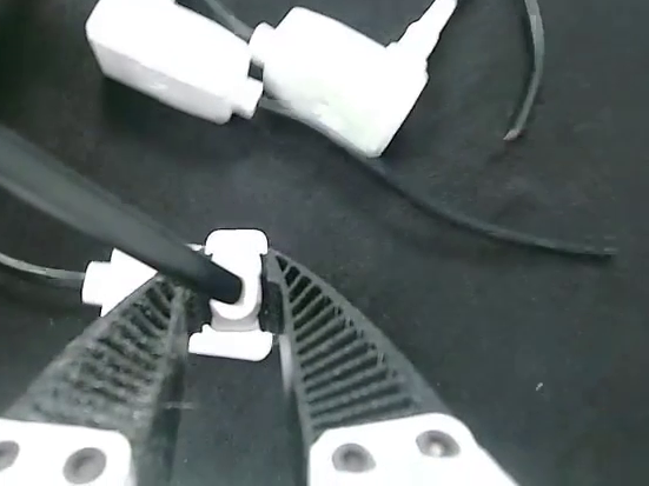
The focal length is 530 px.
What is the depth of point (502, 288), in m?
0.17
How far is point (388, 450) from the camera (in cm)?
7.4
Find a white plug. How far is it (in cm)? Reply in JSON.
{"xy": [346, 85], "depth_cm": 16.4}
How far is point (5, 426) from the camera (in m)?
0.08
